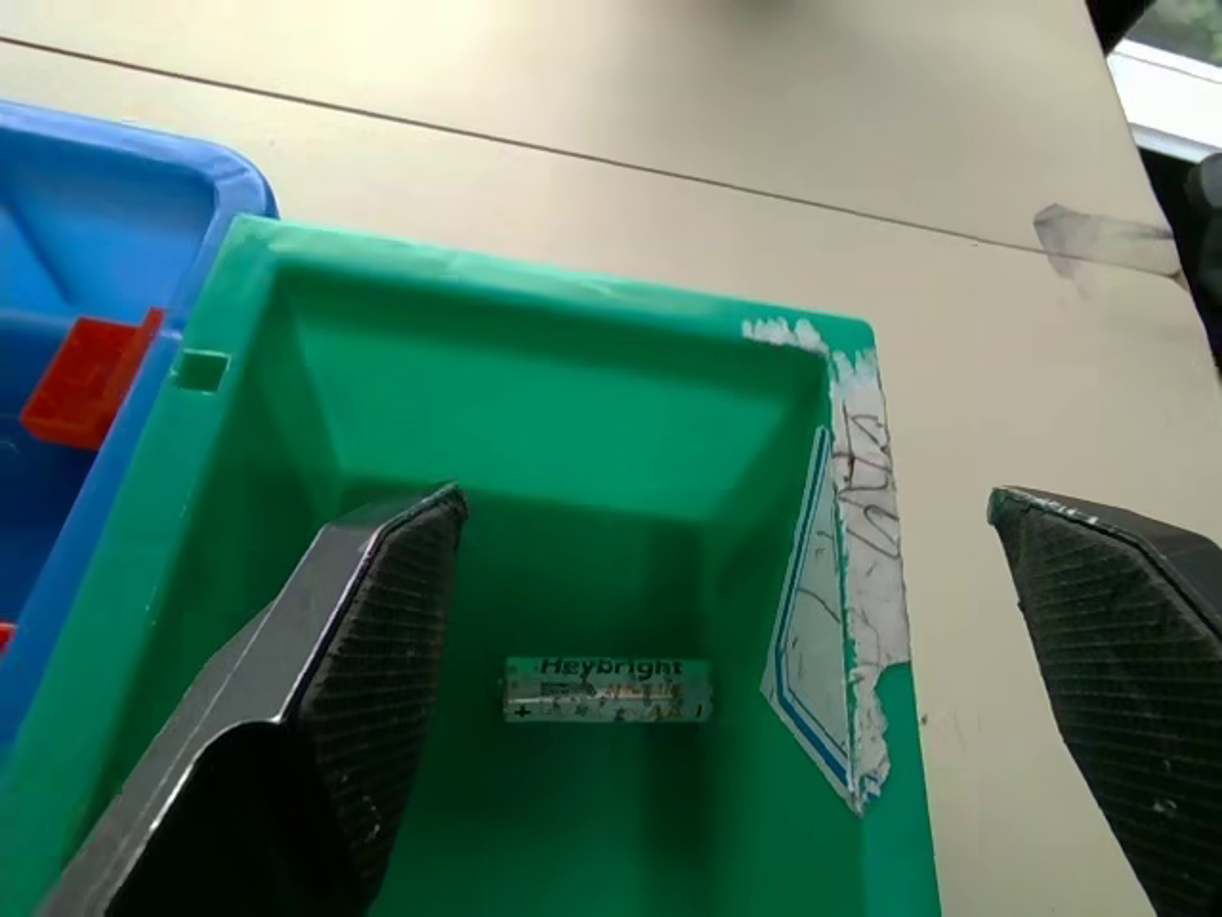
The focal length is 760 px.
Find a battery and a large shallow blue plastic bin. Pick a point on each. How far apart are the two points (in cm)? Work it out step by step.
Battery: pixel (548, 688), depth: about 17.2 cm
Large shallow blue plastic bin: pixel (125, 195), depth: about 16.3 cm
Gap across the image: about 14.3 cm
Depth gap = 17.2 - 16.3 = 0.9 cm
Straight-line distance = sqrt(gap across the image^2 + depth gap^2) = sqrt(14.3^2 + 0.9^2) = 14.3 cm
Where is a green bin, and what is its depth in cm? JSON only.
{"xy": [503, 373], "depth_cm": 15.5}
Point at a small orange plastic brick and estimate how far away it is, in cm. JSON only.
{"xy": [79, 396], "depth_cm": 16.6}
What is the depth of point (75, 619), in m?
0.103
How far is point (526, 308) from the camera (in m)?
0.140
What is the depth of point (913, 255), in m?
0.297
